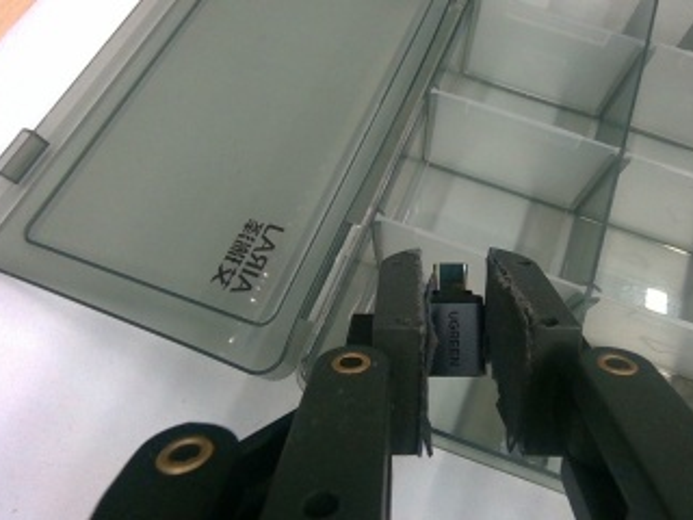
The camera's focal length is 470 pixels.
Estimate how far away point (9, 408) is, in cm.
15.3
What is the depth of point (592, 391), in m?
0.065
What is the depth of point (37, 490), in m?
0.145
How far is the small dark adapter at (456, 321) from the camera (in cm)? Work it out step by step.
Real span ≈ 2.2 cm
Edges: (454, 264), (458, 375)
Span in pixels = √((458 - 454)² + (375 - 264)²) = 111 px
Depth = focal length × real span / span in pixels = 470 × 2.2 / 111 = 9.3 cm
